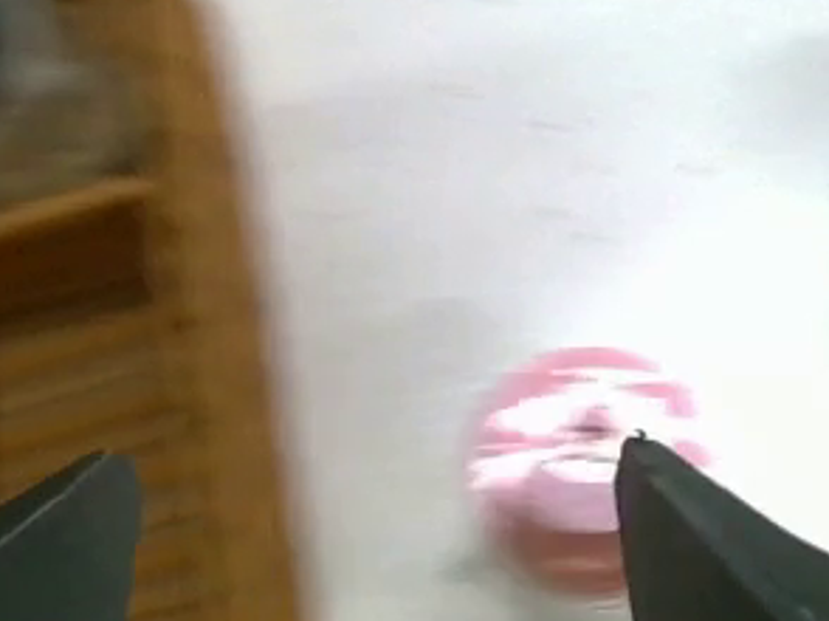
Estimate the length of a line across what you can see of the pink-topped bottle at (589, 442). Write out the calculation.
Actual span ≈ 4.6 cm
Opposite edges: (514, 564), (642, 358)
Span in pixels = √((642 − 514)² + (564 − 358)²) = 243 px
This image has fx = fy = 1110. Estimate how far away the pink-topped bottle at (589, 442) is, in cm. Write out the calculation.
Distance from the camera = focal length × actual span / span in pixels = 1110 × 4.6 / 243 = 21.0 cm
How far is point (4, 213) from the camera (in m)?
0.301
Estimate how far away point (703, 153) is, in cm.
33.5
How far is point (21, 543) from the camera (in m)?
0.109
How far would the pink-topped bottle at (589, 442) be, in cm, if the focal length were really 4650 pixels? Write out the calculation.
Distance from the camera = focal length × actual span / span in pixels = 4650 × 4.6 / 243 = 88.0 cm
